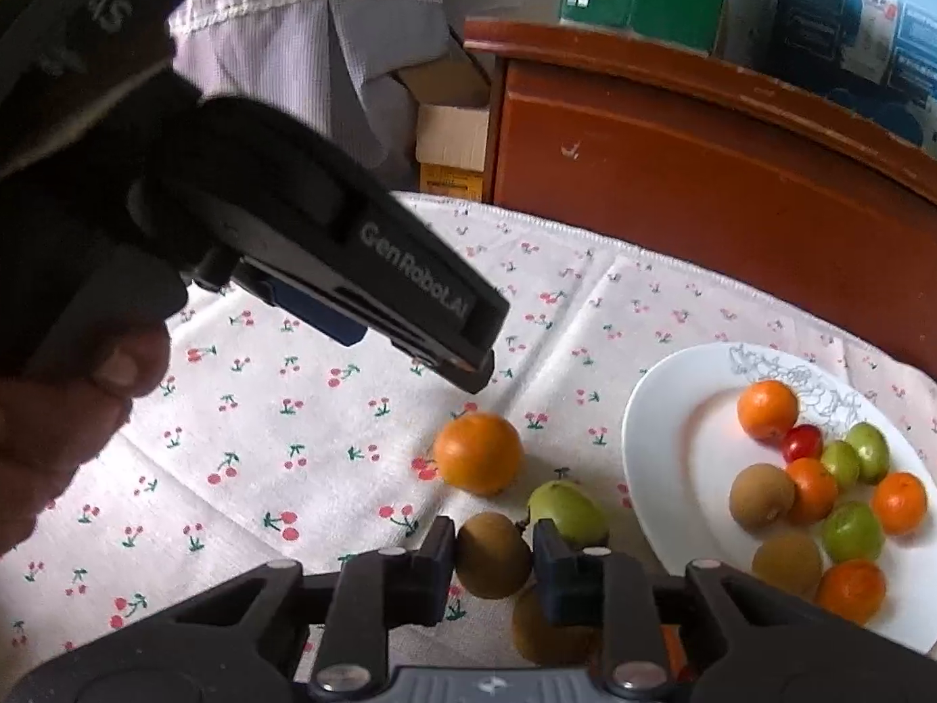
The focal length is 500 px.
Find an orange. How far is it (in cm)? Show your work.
Position in the image: (477, 448)
Edge pixels: (437, 436), (519, 466)
Span in the image = √((519 − 437)² + (466 − 436)²) = 87 px
Actual span ≈ 3.4 cm
Depth = focal length × actual span ÷ span in the image = 500 × 3.4 ÷ 87 = 19.5 cm
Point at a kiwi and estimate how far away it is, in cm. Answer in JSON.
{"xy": [492, 553], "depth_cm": 13.3}
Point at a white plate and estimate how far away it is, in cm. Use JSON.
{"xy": [687, 446], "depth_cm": 22.6}
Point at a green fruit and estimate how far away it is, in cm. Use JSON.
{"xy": [853, 534], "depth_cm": 16.8}
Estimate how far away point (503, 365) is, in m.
0.267
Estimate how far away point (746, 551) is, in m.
0.187
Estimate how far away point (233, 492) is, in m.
0.192
